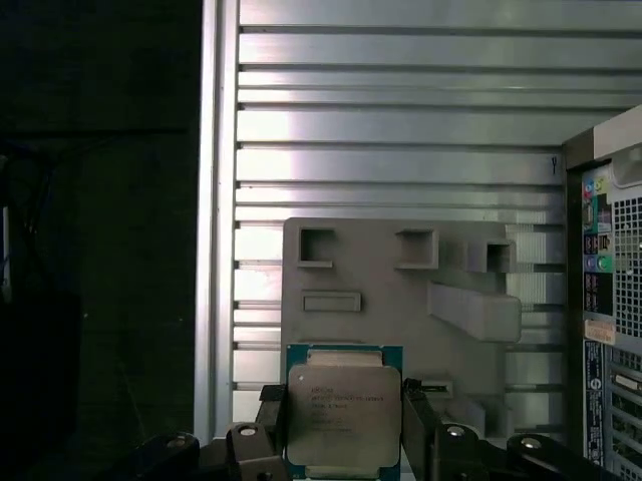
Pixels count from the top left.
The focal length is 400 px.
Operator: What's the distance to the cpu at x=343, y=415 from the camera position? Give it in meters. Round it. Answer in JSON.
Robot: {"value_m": 0.15}
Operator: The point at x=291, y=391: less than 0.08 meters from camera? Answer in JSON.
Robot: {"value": false}
